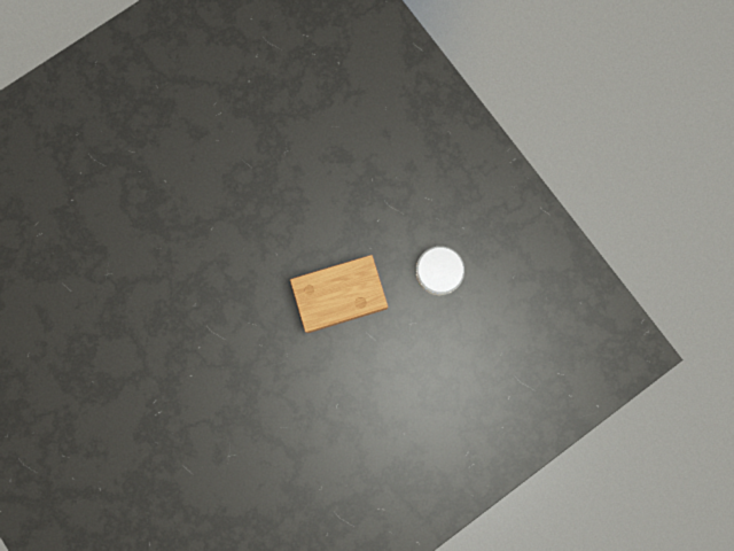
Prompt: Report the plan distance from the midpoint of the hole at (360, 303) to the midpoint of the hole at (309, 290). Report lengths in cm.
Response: 9.1 cm

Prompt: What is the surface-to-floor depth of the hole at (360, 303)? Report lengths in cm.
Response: 0.8 cm

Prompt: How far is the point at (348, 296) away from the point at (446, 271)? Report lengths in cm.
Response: 17.9 cm

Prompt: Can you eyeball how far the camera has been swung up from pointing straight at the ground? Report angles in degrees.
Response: 8°

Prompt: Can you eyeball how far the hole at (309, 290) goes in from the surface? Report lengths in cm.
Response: 0.9 cm

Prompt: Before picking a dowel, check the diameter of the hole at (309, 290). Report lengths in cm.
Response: 1.7 cm

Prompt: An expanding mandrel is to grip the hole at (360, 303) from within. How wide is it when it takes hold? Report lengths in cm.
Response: 2.0 cm

